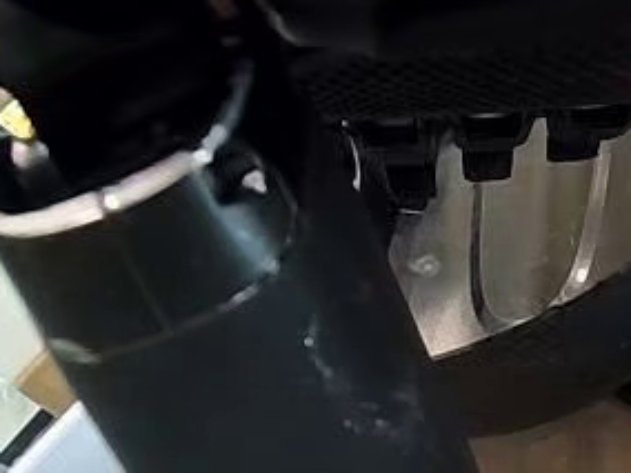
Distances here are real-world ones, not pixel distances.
pixel (621, 278)–pixel (403, 78) distance: 11.8 centimeters.
pixel (465, 16) camera distance: 5.1 centimeters.
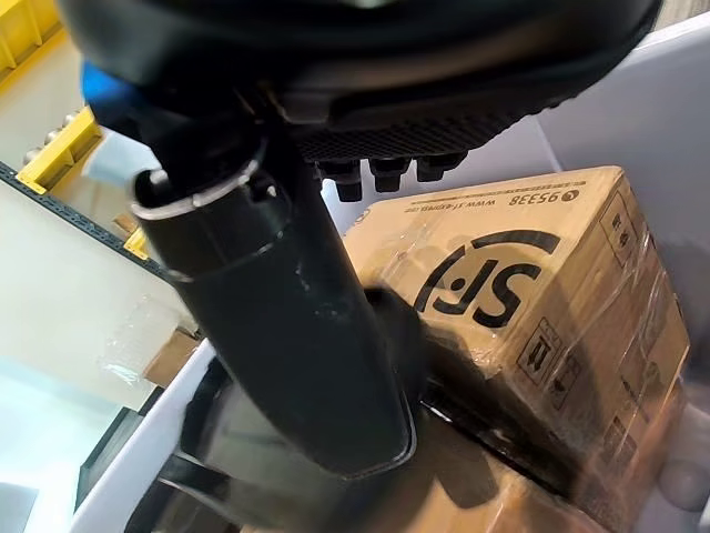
pixel (553, 432)–pixel (572, 151) distance: 16.5 centimeters.
pixel (676, 363) camera distance: 27.2 centimeters.
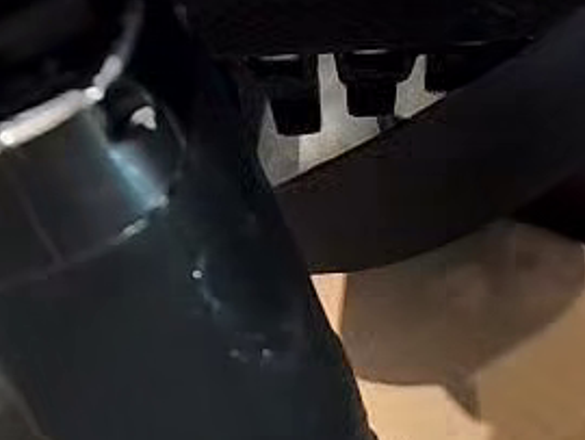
pixel (263, 174)–pixel (9, 341) distance: 2.7 centimeters.
pixel (547, 274) camera distance: 18.8 centimeters.
